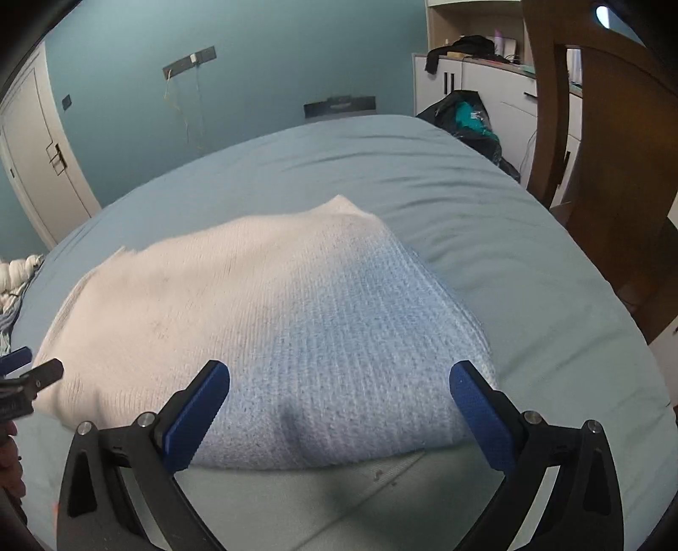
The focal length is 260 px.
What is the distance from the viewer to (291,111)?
1.402 m

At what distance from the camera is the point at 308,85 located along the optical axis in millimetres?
1286

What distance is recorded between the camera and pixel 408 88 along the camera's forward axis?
1378mm

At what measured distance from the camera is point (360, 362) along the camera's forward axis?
0.569 ft

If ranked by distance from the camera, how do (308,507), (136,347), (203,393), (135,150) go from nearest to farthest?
(203,393) < (308,507) < (136,347) < (135,150)

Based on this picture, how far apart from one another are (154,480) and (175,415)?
0.031m

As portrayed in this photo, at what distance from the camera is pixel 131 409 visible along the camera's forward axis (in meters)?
0.149

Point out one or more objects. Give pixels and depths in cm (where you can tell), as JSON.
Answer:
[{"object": "dark box", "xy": [340, 104], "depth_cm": 142.2}, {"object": "bed", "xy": [487, 237]}]

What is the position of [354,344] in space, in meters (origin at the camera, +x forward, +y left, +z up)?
(0.183, -0.012, -0.037)

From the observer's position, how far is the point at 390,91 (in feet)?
4.565

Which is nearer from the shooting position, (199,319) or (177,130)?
(199,319)

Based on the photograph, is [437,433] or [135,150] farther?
[135,150]

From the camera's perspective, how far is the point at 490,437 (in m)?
0.069

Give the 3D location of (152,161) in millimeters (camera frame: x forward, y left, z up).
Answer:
(1340, 1325, 937)

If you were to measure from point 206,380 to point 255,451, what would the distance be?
0.090 m

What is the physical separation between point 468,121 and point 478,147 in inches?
8.77

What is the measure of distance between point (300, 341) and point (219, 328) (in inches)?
3.00

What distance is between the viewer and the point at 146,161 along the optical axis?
132.1 centimetres
